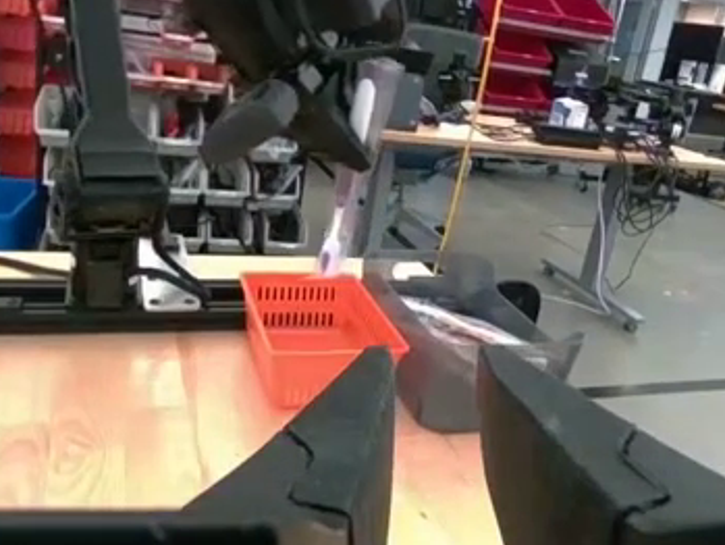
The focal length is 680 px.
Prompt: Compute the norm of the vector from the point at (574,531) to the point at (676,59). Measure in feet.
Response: As the crow flies, the point at (574,531) to the point at (676,59) is 18.3 ft.

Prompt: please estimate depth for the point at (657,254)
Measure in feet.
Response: The range from the camera to the point at (657,254) is 13.3 ft.

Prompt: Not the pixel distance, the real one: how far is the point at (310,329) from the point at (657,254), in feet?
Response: Going straight from the point at (310,329) to the point at (657,254) covers 12.8 ft.

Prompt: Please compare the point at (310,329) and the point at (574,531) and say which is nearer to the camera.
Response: When the point at (310,329) and the point at (574,531) are compared by distance to the camera, the closer is the point at (574,531).

